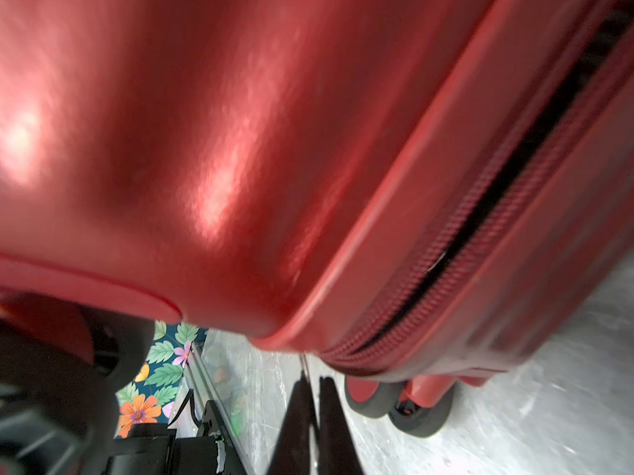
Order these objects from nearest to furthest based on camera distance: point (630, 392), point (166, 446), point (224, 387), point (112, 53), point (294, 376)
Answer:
point (112, 53) → point (630, 392) → point (294, 376) → point (166, 446) → point (224, 387)

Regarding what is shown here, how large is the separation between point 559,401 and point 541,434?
0.72 inches

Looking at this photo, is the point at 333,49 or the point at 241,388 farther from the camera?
the point at 241,388

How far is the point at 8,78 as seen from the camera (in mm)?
43

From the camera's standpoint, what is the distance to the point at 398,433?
0.200 m

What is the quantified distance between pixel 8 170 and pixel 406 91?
0.241 feet

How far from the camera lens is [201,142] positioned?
54 millimetres

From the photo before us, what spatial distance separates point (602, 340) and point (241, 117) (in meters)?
0.181

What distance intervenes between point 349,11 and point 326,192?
0.031 m

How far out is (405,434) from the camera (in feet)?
0.642

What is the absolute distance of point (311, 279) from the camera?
7.4cm

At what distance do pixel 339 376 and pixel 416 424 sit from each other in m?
0.087

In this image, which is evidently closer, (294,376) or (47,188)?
(47,188)

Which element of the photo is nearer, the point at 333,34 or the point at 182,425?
the point at 333,34

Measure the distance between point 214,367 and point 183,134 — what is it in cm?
53.8

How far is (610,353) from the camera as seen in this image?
0.130 meters

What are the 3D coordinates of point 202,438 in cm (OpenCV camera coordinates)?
(-16.2, 26.7, 39.6)

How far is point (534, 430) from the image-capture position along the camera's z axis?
14.4cm

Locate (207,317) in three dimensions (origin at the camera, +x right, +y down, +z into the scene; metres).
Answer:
(-0.029, 0.020, 0.075)

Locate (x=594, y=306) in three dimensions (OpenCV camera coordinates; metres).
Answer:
(0.135, 0.031, 0.138)

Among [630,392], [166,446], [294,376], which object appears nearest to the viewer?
[630,392]

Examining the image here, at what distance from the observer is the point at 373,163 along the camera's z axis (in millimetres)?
60

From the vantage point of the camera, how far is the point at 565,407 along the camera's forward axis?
0.452ft
